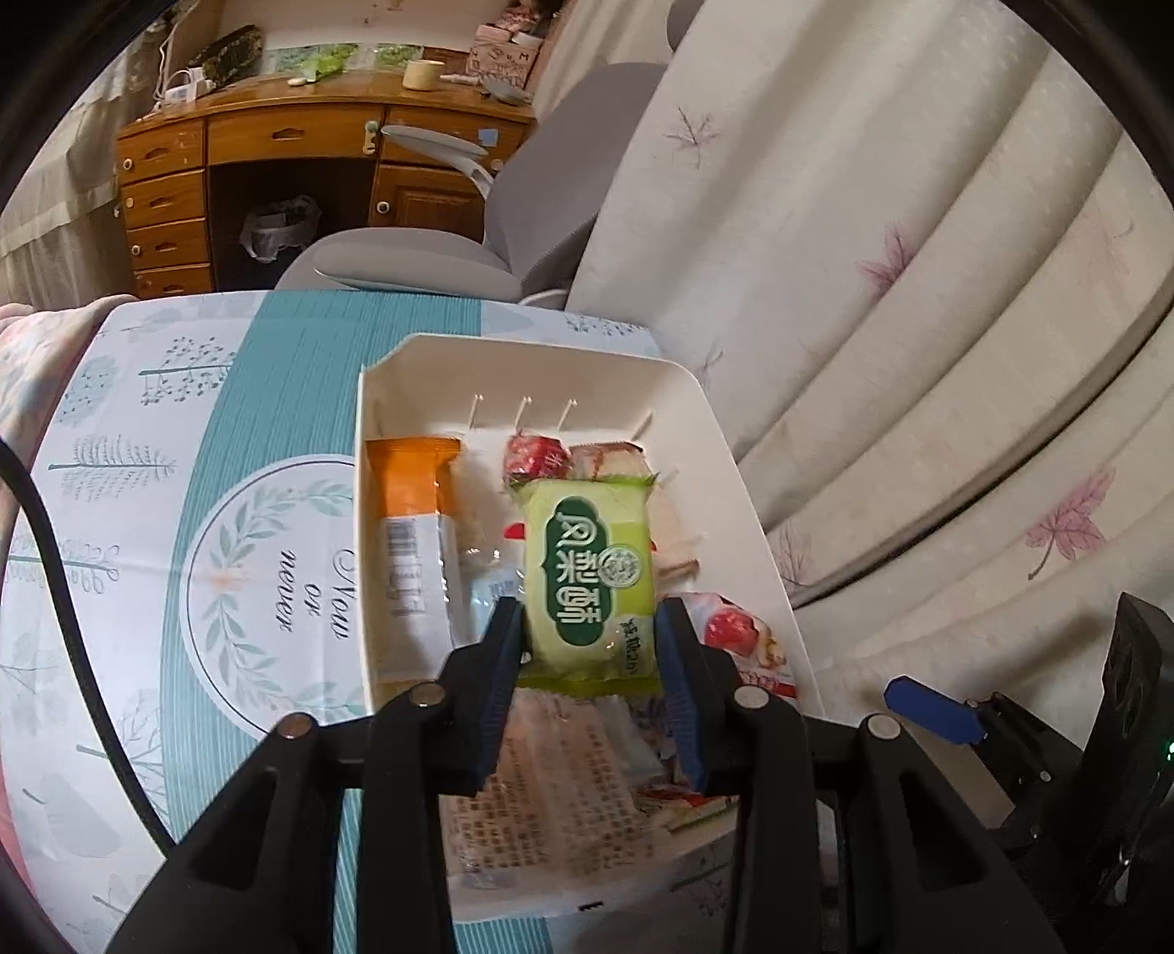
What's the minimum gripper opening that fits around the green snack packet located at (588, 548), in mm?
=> 37 mm
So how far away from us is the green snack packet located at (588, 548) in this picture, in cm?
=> 12.9 cm
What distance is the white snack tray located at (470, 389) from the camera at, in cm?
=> 31.0 cm
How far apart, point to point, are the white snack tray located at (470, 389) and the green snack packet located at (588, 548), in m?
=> 0.219 m
